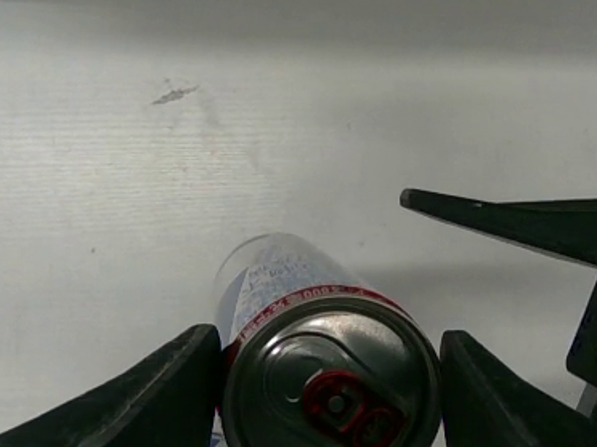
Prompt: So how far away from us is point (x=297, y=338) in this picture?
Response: about 13.3 cm

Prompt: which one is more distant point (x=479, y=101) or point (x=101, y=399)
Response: point (x=479, y=101)

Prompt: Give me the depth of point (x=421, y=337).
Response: about 13.7 cm

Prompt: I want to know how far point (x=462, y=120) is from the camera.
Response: about 41.5 cm

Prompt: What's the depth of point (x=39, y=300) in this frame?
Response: about 37.6 cm

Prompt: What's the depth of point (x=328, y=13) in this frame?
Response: about 40.6 cm

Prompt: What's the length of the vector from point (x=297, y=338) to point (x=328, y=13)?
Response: about 31.6 cm

